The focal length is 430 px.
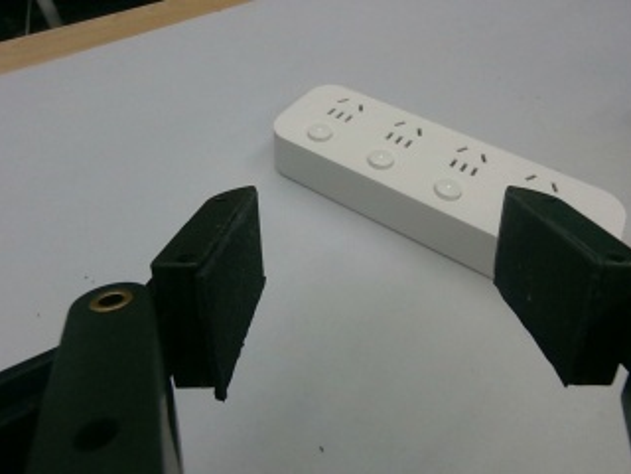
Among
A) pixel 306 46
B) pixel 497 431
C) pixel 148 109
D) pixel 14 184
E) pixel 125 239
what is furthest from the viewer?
pixel 306 46

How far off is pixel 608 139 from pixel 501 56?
130mm

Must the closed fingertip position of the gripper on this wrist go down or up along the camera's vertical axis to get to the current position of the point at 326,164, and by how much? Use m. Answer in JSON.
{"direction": "up", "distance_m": 0.044}

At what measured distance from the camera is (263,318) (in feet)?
0.711

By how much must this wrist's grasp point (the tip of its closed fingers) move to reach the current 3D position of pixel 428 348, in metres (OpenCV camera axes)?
(0.036, 0.052, 0.092)

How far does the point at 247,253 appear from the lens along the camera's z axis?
0.323ft

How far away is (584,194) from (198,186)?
22.9 cm

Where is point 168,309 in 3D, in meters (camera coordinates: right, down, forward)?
(-0.026, 0.013, 0.079)

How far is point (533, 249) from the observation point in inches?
3.54

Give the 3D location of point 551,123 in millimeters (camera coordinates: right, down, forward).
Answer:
(181, -87, 314)

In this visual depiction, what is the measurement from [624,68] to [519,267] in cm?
38.8

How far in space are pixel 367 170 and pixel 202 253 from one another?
172 millimetres

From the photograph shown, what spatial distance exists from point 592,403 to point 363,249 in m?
0.133

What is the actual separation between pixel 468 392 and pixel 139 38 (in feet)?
1.325

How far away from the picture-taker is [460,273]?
0.229 meters

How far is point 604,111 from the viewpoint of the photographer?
322mm

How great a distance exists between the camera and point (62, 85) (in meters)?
0.354

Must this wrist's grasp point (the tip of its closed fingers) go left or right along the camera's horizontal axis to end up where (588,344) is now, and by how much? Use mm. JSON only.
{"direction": "right", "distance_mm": 32}

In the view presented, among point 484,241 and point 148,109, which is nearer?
point 484,241

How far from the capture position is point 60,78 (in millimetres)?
363

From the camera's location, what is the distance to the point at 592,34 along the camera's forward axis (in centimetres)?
40.4

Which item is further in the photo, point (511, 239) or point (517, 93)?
point (517, 93)

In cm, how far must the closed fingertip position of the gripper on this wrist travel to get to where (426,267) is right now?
13.1

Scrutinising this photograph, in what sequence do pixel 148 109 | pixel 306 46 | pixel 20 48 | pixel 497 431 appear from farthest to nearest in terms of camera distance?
1. pixel 20 48
2. pixel 306 46
3. pixel 148 109
4. pixel 497 431

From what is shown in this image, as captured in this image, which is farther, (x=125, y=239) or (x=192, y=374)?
(x=125, y=239)

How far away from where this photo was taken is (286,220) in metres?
0.258

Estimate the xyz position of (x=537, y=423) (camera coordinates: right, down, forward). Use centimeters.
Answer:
(9.7, 8.2, 17.9)
